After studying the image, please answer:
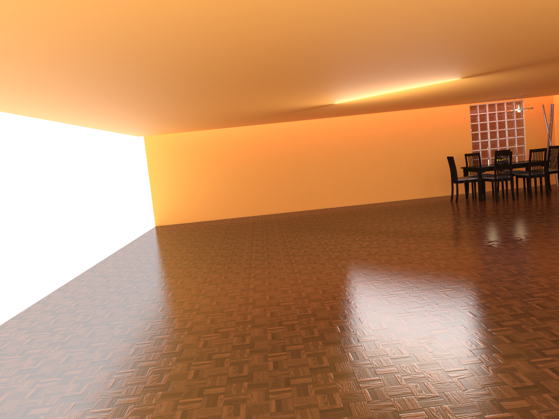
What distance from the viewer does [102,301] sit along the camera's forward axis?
4.19m

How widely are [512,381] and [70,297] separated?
3779 mm

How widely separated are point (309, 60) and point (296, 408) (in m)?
2.22

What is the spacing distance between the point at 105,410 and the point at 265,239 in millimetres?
4375

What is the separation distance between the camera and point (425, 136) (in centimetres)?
944

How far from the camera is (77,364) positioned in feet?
9.33

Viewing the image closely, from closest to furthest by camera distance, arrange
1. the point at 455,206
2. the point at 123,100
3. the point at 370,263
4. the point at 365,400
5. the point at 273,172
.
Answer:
1. the point at 365,400
2. the point at 123,100
3. the point at 370,263
4. the point at 455,206
5. the point at 273,172

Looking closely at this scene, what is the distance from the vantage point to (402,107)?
322 inches

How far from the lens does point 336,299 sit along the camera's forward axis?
358 centimetres

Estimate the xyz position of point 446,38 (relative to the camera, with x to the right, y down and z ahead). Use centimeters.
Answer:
(104, -107, 302)

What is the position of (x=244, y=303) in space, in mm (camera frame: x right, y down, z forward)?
(-271, 724, 3724)

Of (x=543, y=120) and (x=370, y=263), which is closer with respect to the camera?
(x=370, y=263)

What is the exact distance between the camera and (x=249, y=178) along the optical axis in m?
9.39

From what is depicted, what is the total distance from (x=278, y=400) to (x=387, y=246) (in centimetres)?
338

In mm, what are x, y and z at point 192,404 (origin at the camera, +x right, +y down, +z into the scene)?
(-398, 899, 2229)

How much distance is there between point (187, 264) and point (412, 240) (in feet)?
8.38

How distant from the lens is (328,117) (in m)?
8.69

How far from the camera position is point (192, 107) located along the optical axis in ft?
17.2

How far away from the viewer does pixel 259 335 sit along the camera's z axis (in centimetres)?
301

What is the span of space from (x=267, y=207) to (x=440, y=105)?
3704 millimetres

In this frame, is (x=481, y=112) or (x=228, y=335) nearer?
(x=228, y=335)

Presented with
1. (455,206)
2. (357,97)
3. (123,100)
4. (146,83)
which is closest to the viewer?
(146,83)
